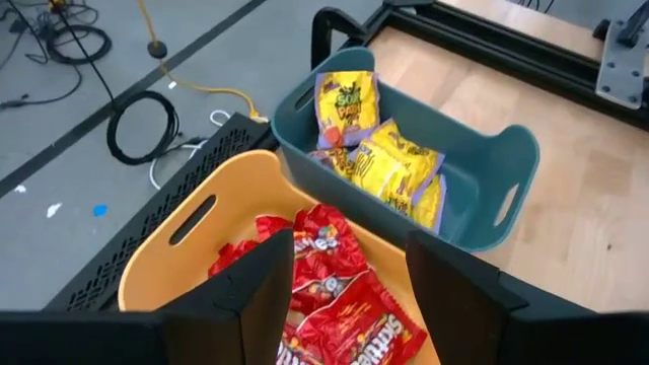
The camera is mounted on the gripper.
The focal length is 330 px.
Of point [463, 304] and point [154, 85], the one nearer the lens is point [463, 304].
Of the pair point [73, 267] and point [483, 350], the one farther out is point [73, 267].
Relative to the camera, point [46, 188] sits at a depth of 127.0 cm.
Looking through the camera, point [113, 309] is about 25.4 cm away.
